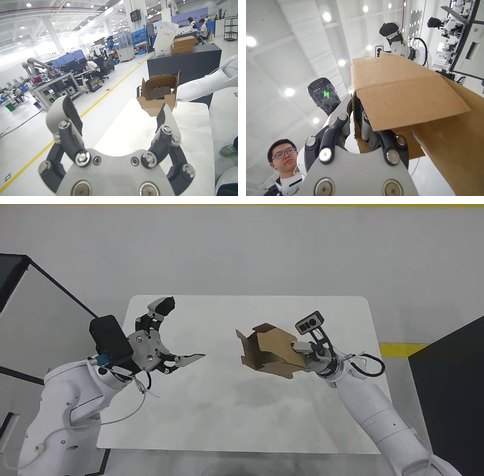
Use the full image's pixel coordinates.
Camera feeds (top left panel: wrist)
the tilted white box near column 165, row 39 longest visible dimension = 40.5 centimetres
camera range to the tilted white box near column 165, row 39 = 100.3 centimetres
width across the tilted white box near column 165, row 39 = 20.9 centimetres
